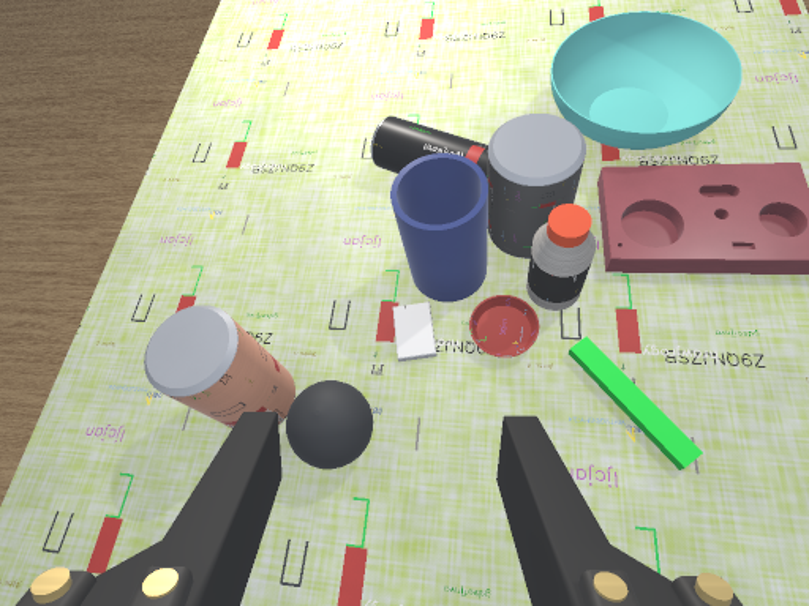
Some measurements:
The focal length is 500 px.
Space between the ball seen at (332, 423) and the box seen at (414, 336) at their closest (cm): 5 centimeters
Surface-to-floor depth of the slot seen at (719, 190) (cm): 1 centimeter
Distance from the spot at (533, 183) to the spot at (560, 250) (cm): 5 centimeters
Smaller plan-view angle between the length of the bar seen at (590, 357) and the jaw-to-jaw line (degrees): 55°
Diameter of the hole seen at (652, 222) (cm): 5 centimeters
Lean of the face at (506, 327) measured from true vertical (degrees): 90°
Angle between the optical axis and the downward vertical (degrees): 28°
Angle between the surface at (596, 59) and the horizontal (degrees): 45°
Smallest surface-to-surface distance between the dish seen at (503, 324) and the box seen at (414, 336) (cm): 3 centimeters
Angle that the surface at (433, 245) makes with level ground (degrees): 90°
